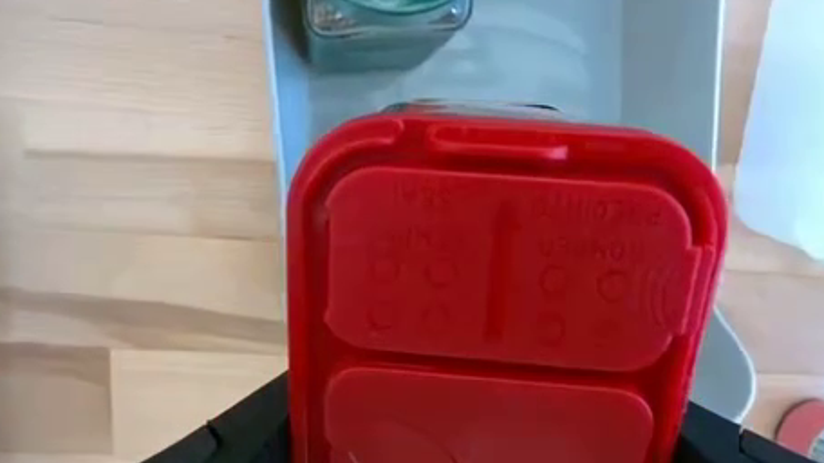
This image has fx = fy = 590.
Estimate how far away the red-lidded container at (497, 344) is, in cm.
7.1
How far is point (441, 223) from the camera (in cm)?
6.6
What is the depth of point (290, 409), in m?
0.080
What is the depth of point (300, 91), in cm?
22.1
